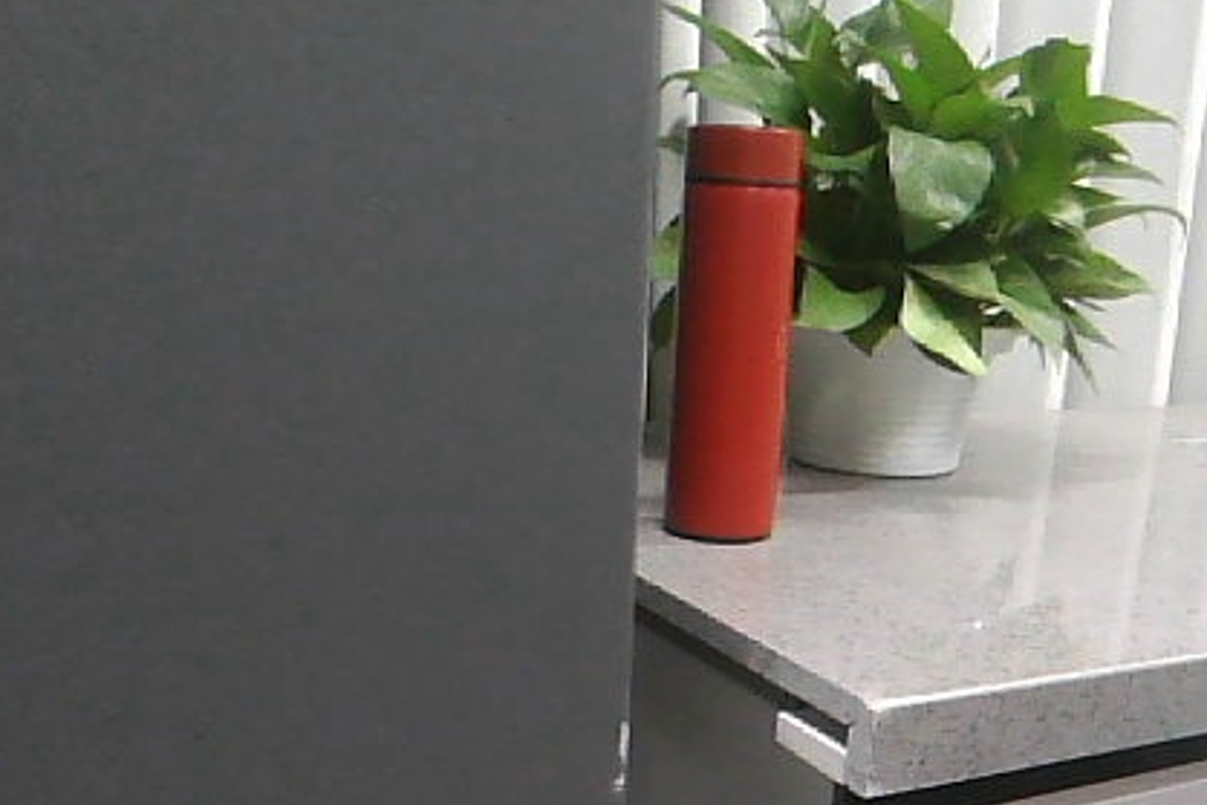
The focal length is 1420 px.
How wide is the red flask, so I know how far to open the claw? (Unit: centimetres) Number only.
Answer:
6.9
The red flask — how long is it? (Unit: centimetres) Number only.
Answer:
25.2
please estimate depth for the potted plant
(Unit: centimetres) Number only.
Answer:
96.9
